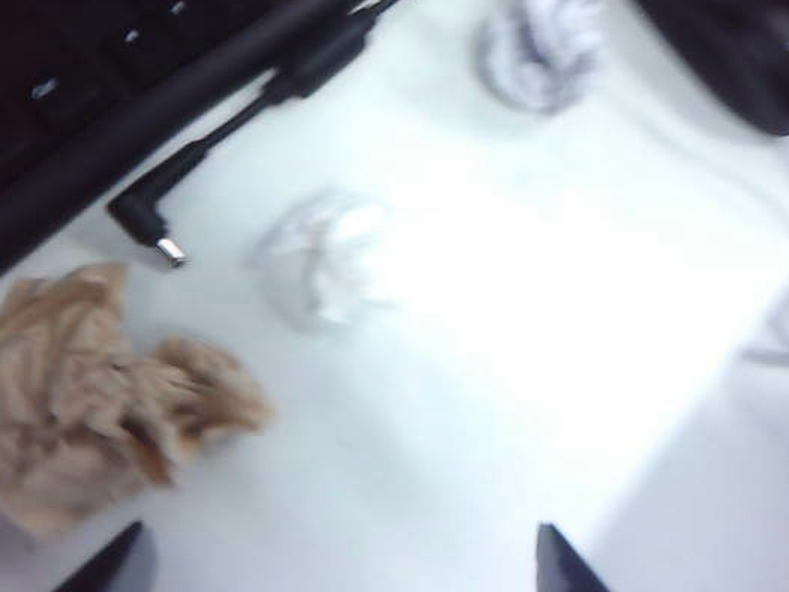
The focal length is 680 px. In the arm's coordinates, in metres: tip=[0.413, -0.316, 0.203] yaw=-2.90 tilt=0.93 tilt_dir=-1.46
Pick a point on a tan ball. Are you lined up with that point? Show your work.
Tan ball: pixel (87, 399)
Spot straight below the gripper: (299, 544)
Offset right in the image ≈ -0.055 m
Offset up in the image ≈ 0.029 m
Image right, in the arm's axes = (cos(yaw), sin(yaw)) = (cos(-2.90), sin(-2.90)) = (-0.971, -0.239)
Image up, in the arm's axes = (-sin(yaw), cos(yaw)) = (0.239, -0.971)
Move = offset right * image right + offset up * image up = -0.055 * (-0.971, -0.239) + 0.029 * (0.239, -0.971) = (0.060, -0.015) m
Goal = tip + move = (0.413, -0.316) + (0.060, -0.015) = (0.473, -0.331) m
Distance to move = sqrt(0.060^2 + (-0.015)^2) = 0.062 m
Lined up (within 0.02 m)? 0.062 >= 0.02, so no
